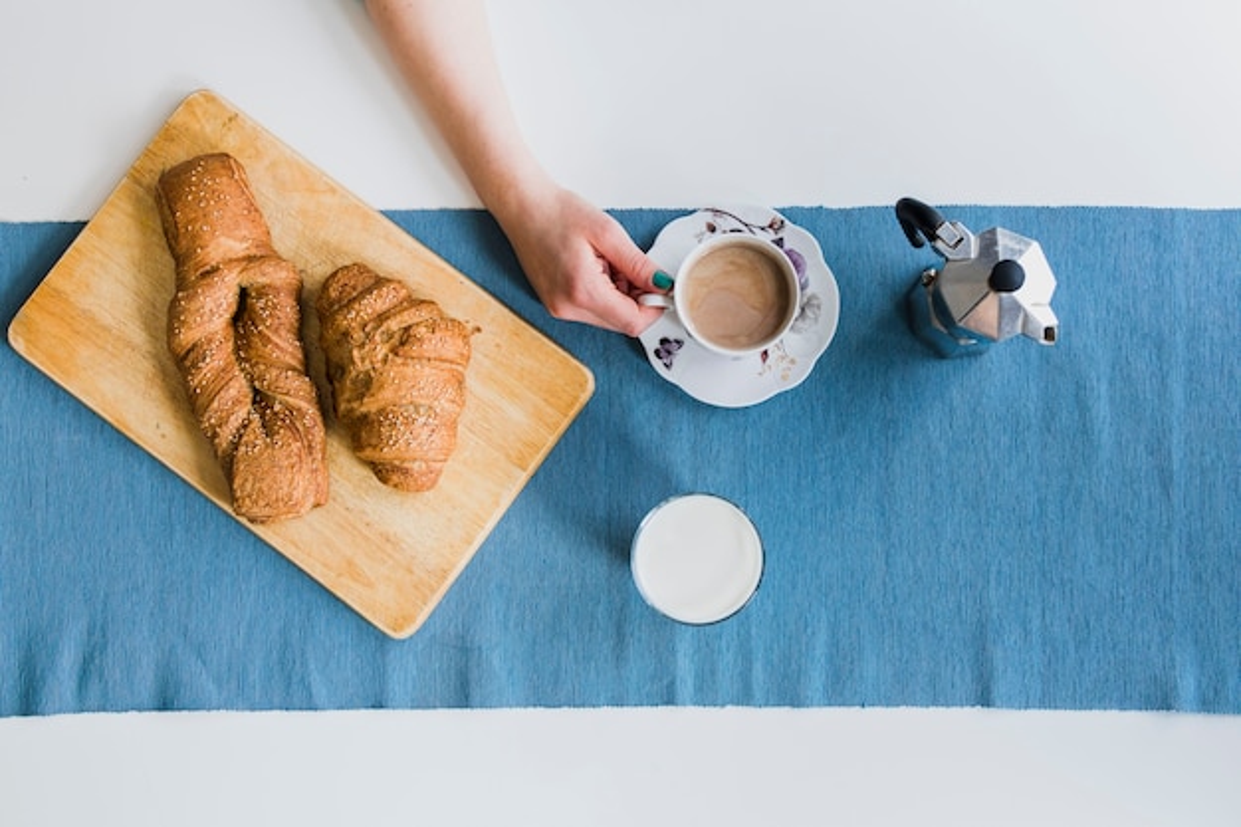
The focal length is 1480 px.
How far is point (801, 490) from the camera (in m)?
1.00
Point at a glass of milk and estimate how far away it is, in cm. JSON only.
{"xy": [696, 558], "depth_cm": 98.1}
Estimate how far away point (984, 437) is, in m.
1.01
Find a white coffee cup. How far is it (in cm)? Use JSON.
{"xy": [734, 294], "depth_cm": 96.8}
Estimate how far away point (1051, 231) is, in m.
1.01
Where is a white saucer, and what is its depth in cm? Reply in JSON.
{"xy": [772, 359], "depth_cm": 98.1}
